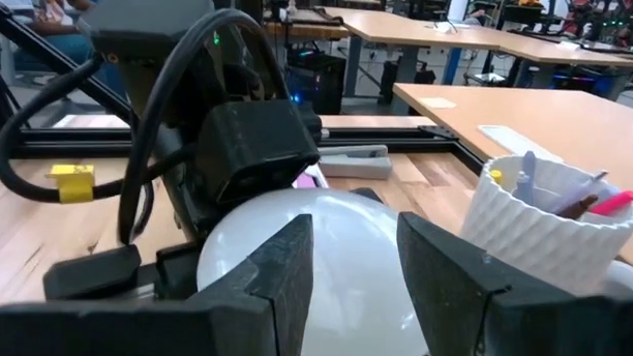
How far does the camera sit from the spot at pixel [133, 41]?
5.7 in
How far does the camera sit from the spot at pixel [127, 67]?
6.2 in
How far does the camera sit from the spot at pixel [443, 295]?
2.9 in
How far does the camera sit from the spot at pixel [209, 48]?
6.7 in
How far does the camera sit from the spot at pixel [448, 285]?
2.7 in
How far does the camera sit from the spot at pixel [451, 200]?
18.5 in
